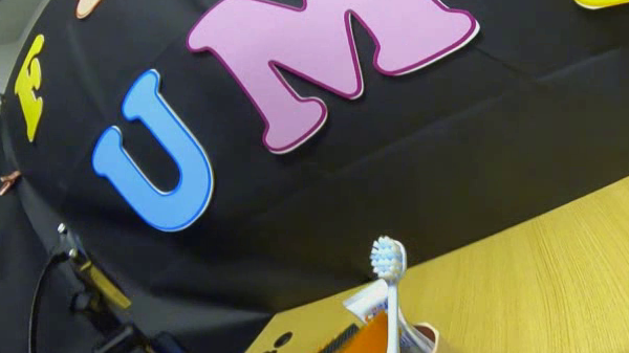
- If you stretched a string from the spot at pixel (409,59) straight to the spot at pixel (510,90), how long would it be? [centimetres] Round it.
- ~14 centimetres.
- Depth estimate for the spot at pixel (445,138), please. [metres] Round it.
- ~0.43 metres.
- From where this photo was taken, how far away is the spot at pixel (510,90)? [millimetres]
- ~366 millimetres.
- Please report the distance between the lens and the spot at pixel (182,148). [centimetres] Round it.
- ~58 centimetres.
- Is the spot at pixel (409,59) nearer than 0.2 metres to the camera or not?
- Nope.
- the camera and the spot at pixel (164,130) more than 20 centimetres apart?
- Yep.
